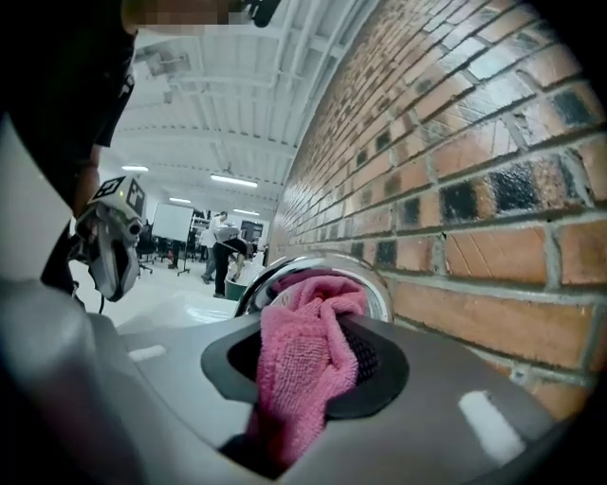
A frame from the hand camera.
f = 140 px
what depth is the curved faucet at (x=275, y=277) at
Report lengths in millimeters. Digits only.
95
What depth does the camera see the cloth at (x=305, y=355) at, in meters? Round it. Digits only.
0.06
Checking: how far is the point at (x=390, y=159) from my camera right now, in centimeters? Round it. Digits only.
22
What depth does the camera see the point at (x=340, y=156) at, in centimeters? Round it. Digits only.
44
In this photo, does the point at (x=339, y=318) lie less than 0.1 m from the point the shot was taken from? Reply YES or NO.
YES
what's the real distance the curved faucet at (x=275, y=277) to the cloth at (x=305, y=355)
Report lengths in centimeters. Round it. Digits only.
5
